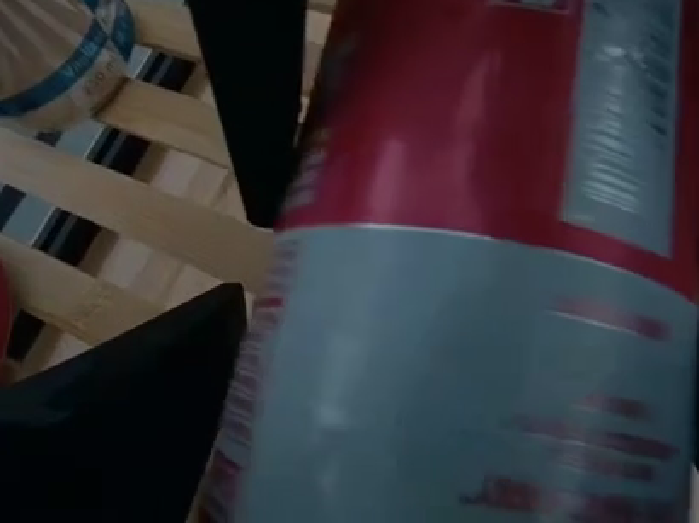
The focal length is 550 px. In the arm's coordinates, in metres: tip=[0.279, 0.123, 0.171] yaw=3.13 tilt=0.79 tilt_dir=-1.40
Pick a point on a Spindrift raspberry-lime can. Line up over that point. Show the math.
Spindrift raspberry-lime can: pixel (461, 392)
Where the gripper would land: (456, 317)
Error right in the picture ≈ 0.005 m
Error up in the picture ≈ -0.020 m
Picture right, in the arm's axes = (cos(yaw), sin(yaw)) = (cos(3.13), sin(3.13)) = (-1.000, 0.012)
Picture up, in the arm's axes = (-sin(yaw), cos(yaw)) = (-0.012, -1.000)
Move = error right × picture right + error up × picture up = 0.005 × (-1.000, 0.012) + (-0.020) × (-0.012, -1.000) = (-0.005, 0.020) m
Target = tip + move = (0.279, 0.123) + (-0.005, 0.020) = (0.274, 0.143) m
Distance to move = √((-0.005)² + 0.020²) = 0.021 m
Lined up before moving (within 0.02 m)? 0.021 ≥ 0.02, so no
